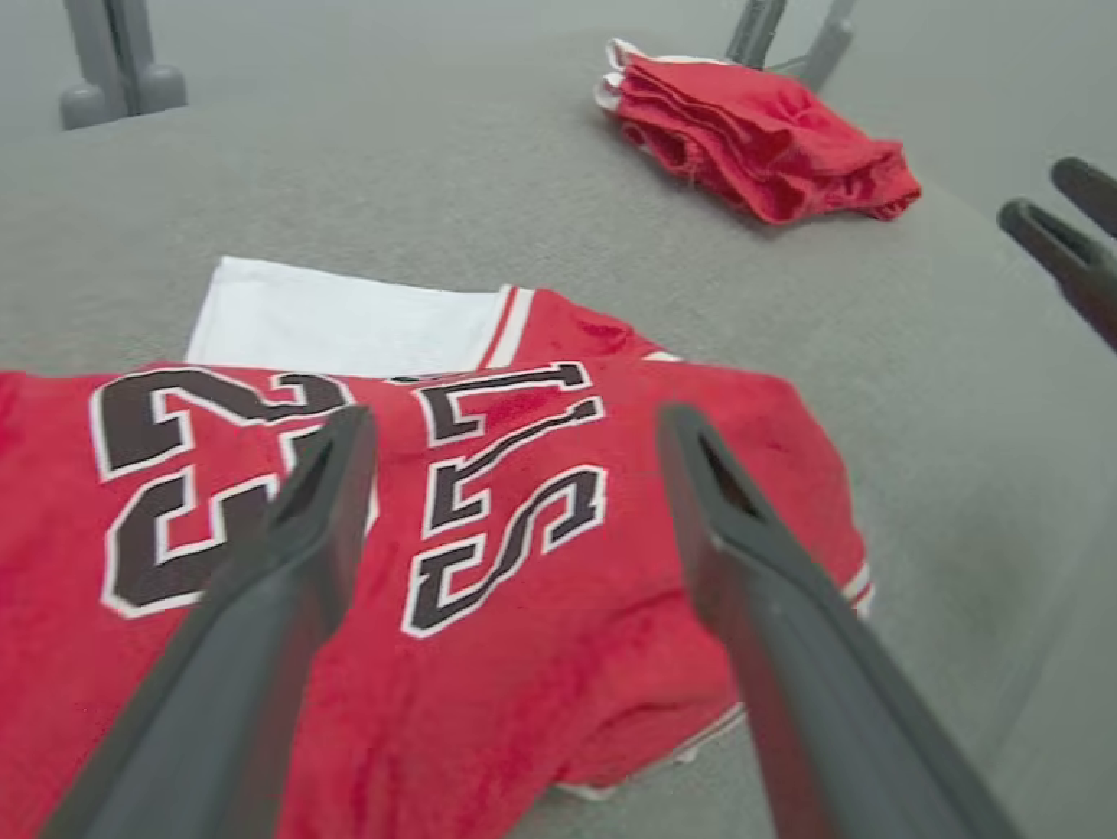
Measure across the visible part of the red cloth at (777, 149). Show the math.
Actual size ≈ 20.1 cm
Opposite edges: (623, 69), (898, 213)
Size in the image = √((898 − 623)² + (213 − 69)²) = 310 px
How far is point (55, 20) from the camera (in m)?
0.57
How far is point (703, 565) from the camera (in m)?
0.08
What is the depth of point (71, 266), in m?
0.29
